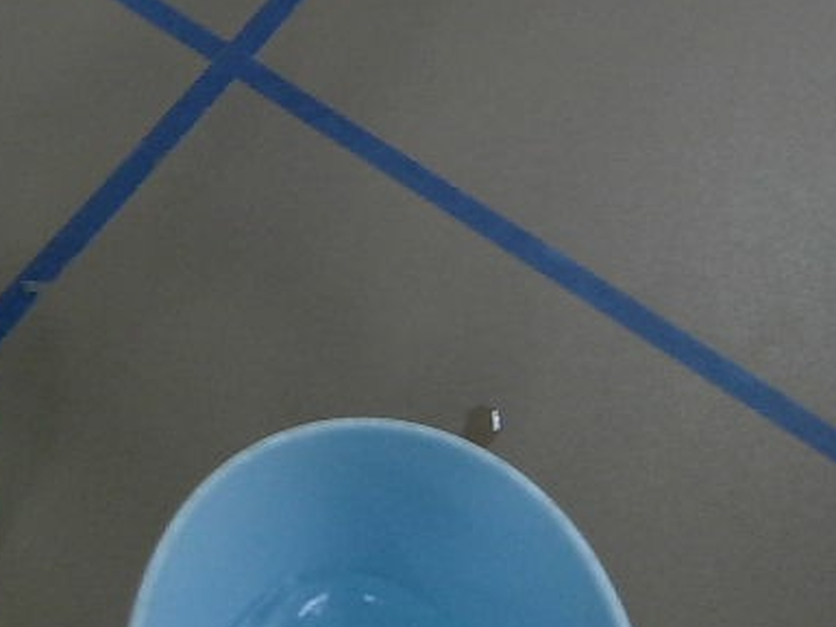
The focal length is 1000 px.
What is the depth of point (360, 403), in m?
0.30
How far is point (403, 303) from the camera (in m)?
0.31
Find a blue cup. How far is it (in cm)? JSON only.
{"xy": [327, 512], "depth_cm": 15.0}
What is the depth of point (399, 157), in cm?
33.4
